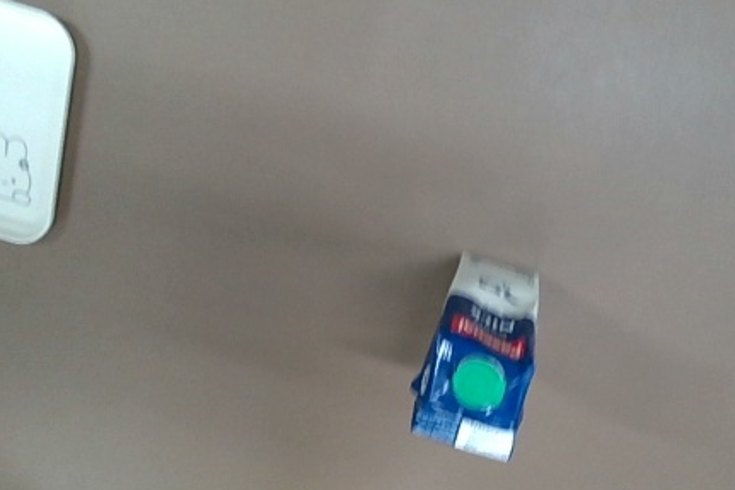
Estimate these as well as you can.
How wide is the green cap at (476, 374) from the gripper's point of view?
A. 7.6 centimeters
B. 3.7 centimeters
B. 3.7 centimeters
